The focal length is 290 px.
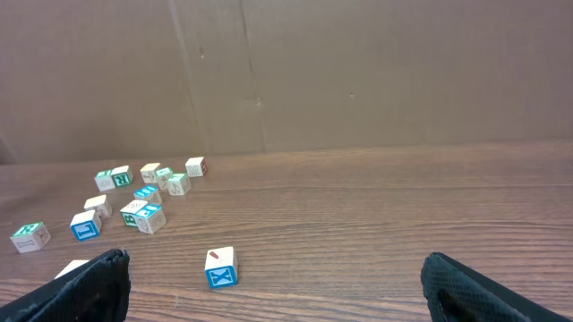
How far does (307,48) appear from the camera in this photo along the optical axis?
0.549 m

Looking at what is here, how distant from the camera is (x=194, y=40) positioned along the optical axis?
1.888 feet

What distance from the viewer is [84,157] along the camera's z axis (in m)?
0.781

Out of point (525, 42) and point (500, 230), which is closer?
point (500, 230)

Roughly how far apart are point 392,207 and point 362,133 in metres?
0.224

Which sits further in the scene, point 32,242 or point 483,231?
point 32,242

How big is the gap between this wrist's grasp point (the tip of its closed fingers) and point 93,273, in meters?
0.053

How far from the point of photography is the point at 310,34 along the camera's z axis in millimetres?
537

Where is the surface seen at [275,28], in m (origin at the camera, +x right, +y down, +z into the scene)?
(-0.016, -0.247, 0.542)

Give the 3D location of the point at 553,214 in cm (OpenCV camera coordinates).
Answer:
(33.9, 6.8, 36.1)

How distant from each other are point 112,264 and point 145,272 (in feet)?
1.069

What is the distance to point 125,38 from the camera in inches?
23.74

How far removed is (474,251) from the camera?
323 mm

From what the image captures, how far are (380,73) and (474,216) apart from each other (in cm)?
29.9

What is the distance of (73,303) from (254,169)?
520 mm

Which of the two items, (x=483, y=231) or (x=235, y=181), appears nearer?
(x=483, y=231)

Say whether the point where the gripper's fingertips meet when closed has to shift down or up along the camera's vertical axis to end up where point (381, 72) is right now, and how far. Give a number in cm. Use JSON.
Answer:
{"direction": "up", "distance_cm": 19.9}

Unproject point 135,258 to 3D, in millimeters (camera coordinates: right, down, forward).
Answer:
(-198, 132, 385)

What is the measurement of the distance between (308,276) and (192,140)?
1.529ft

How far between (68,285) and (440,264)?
0.330 feet

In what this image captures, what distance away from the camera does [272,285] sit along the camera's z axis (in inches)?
12.51

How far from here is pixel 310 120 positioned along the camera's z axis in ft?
1.997

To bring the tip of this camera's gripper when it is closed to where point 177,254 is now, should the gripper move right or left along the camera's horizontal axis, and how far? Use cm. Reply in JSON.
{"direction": "left", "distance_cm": 14.1}

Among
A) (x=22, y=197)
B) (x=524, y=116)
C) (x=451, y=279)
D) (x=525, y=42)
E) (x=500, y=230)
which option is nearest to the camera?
(x=451, y=279)

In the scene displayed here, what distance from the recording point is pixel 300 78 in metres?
0.575

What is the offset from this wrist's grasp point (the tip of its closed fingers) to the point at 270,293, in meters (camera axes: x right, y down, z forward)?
(-0.014, 0.108, 0.214)

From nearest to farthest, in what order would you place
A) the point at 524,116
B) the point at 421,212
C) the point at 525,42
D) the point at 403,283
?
the point at 403,283, the point at 421,212, the point at 525,42, the point at 524,116
